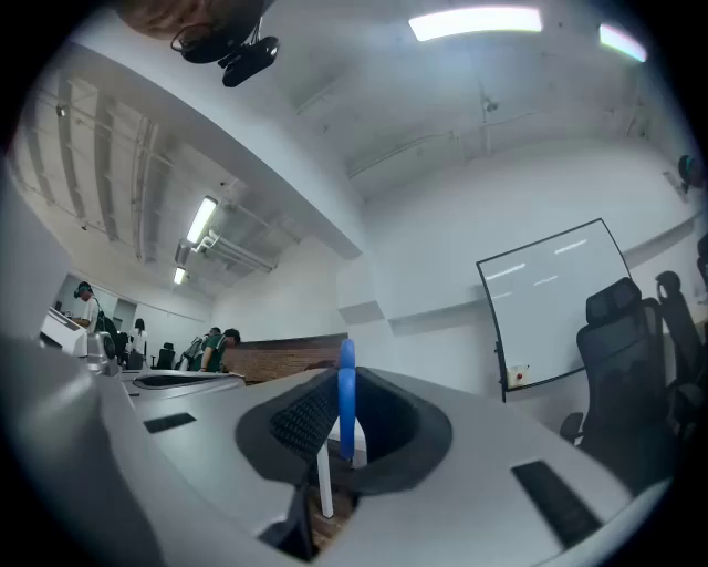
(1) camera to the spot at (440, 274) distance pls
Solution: Approximately 135 centimetres.
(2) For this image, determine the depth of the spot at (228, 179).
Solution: Around 183 centimetres.
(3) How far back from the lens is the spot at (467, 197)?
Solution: It's about 143 centimetres away.
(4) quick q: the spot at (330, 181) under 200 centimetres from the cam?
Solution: Yep
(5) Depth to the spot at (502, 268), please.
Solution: That's 94 centimetres.
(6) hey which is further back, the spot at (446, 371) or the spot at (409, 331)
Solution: The farther one is the spot at (409, 331).
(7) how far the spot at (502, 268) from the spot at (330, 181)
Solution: Estimated: 161 centimetres.
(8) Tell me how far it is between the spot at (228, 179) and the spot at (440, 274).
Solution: approx 294 centimetres
